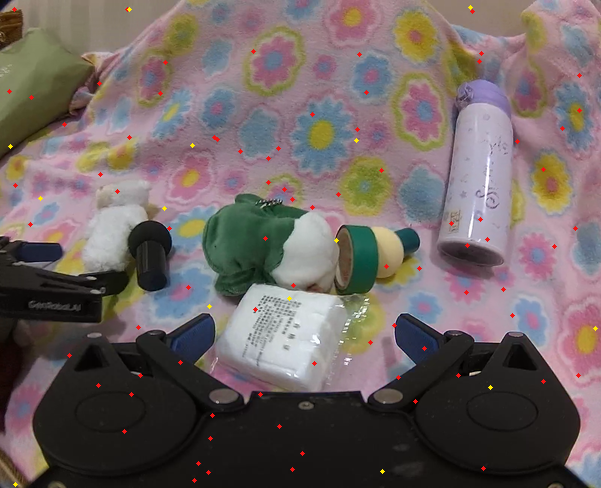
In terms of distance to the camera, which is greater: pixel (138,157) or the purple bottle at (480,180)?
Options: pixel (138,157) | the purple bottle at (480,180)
pixel (138,157)

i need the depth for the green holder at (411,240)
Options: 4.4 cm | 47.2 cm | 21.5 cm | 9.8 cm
21.5 cm

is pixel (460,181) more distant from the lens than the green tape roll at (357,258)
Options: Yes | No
Yes

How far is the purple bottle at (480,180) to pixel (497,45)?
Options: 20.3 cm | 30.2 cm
20.3 cm

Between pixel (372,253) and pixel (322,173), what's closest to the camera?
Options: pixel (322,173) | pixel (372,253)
pixel (372,253)

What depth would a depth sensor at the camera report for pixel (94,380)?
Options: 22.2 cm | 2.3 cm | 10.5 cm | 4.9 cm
4.9 cm

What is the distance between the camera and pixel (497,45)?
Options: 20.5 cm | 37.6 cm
20.5 cm

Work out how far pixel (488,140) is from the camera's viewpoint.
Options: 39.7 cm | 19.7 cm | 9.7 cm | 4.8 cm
19.7 cm

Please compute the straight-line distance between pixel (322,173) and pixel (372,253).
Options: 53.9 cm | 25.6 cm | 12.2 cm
12.2 cm

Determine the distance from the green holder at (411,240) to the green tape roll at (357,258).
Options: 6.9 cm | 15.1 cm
6.9 cm

